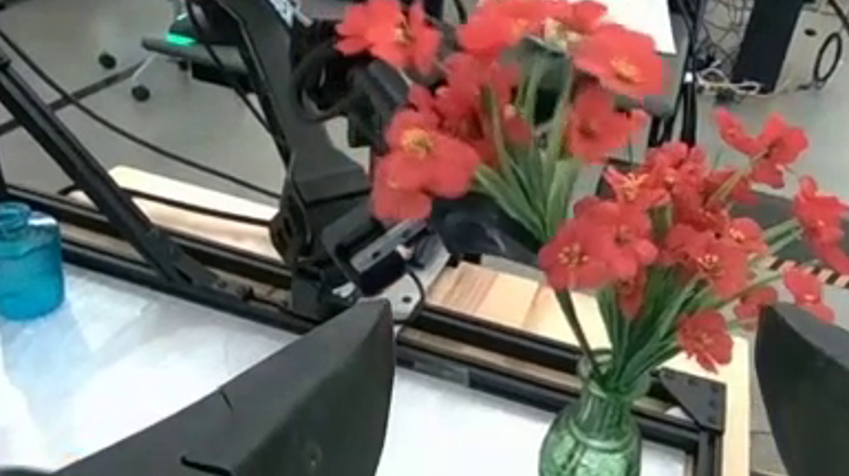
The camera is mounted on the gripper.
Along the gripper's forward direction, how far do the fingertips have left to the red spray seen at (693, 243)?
24 cm in the pointing direction.
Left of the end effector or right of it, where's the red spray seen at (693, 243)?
Hmm, right.
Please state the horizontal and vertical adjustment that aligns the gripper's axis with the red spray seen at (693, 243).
Go 8 cm right and 9 cm down.
